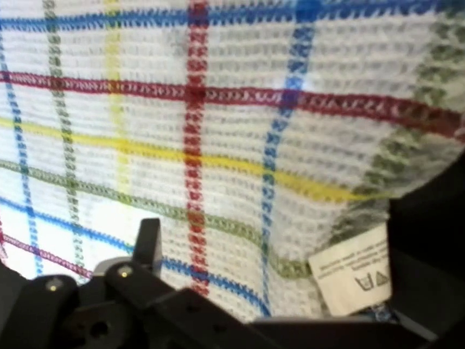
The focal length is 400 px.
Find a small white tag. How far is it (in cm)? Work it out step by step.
Location: (349, 266)
Edge pixels: (320, 290), (388, 260)
Size in the image = √((388 - 320)² + (290 - 260)²) = 74 px
True size ≈ 2.5 cm
Distance from the camera = focal length × true size / size in the image = 400 × 2.5 / 74 = 13.5 cm
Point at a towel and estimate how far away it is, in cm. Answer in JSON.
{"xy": [238, 118], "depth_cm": 15.6}
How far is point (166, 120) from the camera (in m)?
0.18
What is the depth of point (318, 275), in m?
0.14
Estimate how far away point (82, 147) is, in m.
0.21
